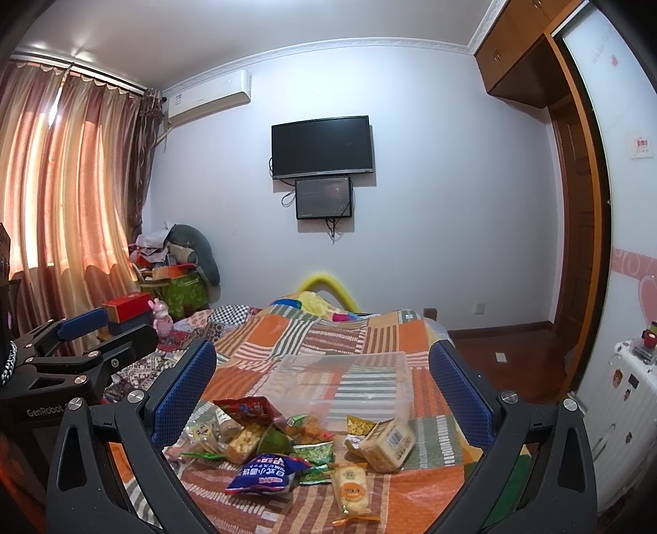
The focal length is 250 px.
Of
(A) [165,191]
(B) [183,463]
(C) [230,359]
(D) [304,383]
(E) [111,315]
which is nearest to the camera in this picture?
(B) [183,463]

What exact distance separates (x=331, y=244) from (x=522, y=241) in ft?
5.163

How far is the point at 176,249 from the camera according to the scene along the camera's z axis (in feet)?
5.995

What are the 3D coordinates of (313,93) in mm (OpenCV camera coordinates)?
(-62, -1405, 1622)

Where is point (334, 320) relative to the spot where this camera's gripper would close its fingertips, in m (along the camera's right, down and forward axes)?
(0.057, 0.165, 0.938)

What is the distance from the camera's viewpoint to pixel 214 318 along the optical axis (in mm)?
1298

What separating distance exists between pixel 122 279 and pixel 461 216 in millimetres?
2645

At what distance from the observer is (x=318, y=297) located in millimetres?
1190

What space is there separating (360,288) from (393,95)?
1.515m

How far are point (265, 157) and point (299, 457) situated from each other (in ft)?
6.327

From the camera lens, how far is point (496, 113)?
1.387m

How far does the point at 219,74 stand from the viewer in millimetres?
1676

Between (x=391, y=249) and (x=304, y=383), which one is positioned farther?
(x=391, y=249)

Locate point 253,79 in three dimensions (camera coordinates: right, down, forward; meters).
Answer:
(-0.585, -1.671, 1.660)

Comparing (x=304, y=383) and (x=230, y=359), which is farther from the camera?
(x=230, y=359)

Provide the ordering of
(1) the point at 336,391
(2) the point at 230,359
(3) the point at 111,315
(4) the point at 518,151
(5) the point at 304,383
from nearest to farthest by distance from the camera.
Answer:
1. (1) the point at 336,391
2. (5) the point at 304,383
3. (2) the point at 230,359
4. (3) the point at 111,315
5. (4) the point at 518,151

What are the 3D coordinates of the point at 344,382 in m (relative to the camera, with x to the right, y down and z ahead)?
(0.051, 0.239, 0.519)

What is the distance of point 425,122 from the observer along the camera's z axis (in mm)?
1532

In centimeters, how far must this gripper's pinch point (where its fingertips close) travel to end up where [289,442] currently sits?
29.7

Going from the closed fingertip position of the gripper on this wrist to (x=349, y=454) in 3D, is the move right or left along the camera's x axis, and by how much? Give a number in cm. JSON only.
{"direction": "right", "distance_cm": 4.1}

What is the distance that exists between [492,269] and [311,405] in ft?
6.022

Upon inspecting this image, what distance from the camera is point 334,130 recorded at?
1.593 meters

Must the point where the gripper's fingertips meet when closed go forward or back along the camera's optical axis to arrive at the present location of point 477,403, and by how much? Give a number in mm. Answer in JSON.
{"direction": "back", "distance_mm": 60}

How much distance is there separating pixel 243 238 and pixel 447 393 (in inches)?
77.90

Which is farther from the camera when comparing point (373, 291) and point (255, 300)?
point (255, 300)

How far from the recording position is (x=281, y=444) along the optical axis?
31.5 cm

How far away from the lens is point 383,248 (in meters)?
1.769
